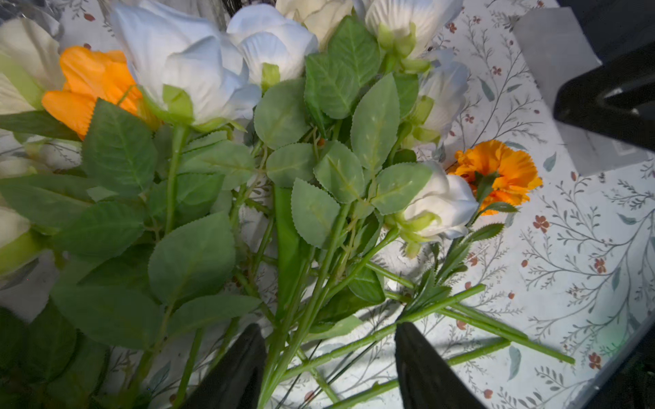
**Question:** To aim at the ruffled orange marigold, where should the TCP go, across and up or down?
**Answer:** Right by 15.8 centimeters and up by 1.9 centimeters.

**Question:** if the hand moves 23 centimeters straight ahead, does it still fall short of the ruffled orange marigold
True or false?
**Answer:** False.

